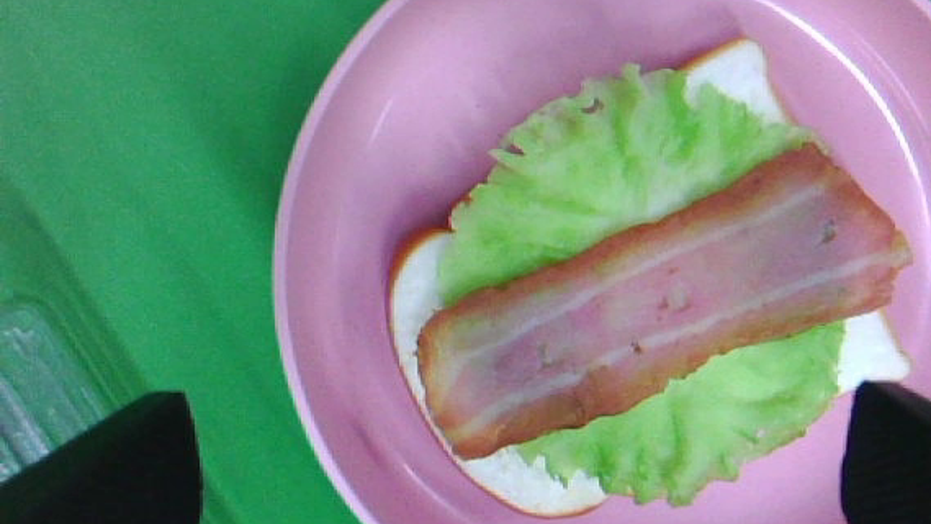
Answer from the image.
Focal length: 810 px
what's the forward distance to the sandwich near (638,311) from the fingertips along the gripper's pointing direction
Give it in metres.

0.098 m

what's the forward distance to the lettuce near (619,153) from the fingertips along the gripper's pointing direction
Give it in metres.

0.113 m

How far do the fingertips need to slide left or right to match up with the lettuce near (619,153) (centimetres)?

right by 2.9 cm

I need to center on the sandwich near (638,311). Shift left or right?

right

